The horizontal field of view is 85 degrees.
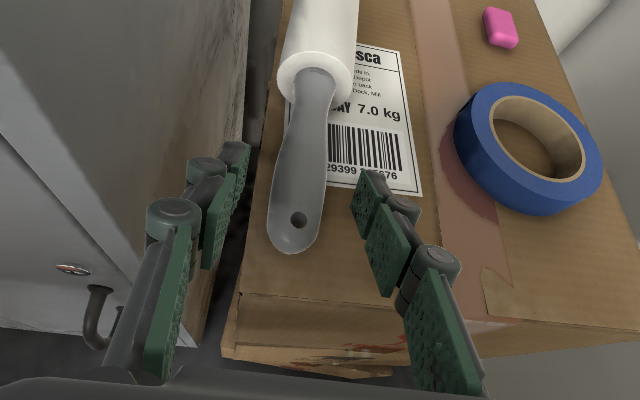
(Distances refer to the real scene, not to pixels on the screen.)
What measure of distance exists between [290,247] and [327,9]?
16.6 centimetres

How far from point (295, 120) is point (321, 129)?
1.6cm

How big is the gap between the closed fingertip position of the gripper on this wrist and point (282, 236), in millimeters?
24

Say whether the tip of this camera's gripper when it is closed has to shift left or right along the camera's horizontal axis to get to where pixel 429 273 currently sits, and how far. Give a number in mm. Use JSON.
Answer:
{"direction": "right", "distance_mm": 43}

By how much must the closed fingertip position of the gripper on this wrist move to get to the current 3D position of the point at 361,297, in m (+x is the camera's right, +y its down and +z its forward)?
(0.032, 0.060, 0.033)

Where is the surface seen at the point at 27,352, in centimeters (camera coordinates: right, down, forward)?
(-57.0, 29.7, 68.3)

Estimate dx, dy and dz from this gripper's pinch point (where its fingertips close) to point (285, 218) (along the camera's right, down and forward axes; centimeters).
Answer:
(-0.9, 1.2, 0.5)

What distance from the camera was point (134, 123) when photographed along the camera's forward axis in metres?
0.176

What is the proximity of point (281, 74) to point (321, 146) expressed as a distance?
0.214ft

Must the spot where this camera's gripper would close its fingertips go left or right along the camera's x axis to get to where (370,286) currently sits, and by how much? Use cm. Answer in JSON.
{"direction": "right", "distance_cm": 3.8}

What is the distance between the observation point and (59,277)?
28.1 cm

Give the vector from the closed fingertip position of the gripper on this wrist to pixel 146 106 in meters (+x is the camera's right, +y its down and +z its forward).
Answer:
(-0.085, -0.047, 0.017)

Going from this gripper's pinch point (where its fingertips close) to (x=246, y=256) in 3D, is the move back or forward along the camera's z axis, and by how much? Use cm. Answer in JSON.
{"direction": "forward", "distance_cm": 2.9}

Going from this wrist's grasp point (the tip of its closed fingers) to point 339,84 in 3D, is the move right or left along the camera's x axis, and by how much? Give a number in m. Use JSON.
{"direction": "right", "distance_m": 0.021}

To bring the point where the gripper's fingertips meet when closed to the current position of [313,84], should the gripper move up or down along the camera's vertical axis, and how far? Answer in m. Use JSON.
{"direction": "up", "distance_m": 0.070}

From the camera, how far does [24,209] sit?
6.61 inches

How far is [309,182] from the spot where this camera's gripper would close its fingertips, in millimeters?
19

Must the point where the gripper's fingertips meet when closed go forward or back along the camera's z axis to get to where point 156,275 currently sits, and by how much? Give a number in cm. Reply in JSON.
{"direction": "back", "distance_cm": 8.8}

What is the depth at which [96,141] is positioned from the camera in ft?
0.461

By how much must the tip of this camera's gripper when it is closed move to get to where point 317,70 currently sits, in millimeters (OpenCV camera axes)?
(6, -80, 53)
